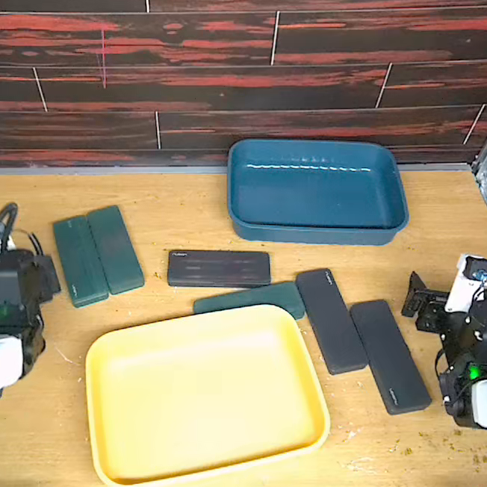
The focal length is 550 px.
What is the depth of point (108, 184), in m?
1.205
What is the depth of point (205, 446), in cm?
85.5
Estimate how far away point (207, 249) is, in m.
1.091
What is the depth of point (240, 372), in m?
0.917
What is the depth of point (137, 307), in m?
1.012
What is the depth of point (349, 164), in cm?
121.9
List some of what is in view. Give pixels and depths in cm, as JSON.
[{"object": "green pencil case", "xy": [122, 273], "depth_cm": 104.9}, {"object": "green pencil case by tray", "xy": [287, 293], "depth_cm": 102.9}, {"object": "yellow plastic tray", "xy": [198, 396], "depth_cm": 88.7}, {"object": "teal plastic tray", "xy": [328, 193], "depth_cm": 116.6}]
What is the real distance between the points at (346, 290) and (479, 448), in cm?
33.1
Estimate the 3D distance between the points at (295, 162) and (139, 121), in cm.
35.7
